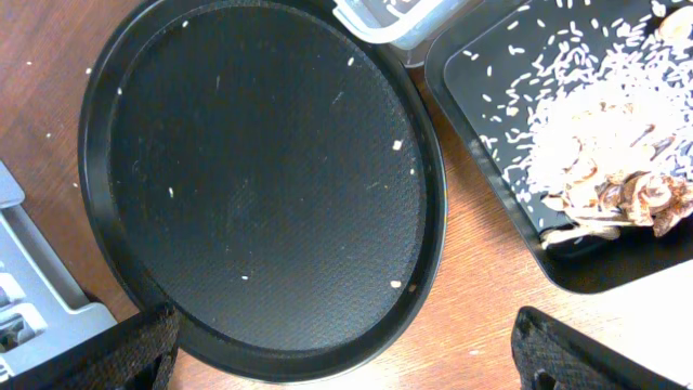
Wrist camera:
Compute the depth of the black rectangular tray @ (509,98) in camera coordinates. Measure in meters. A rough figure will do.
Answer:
Roughly 0.24 m.
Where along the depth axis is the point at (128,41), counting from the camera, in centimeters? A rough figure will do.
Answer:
Roughly 31 cm.
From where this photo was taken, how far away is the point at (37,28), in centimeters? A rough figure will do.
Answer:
Roughly 36 cm.
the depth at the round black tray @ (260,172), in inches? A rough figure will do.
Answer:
Roughly 12 in.
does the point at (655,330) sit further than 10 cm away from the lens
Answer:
Yes.
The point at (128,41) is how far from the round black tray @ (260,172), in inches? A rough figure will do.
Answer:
Roughly 7 in.
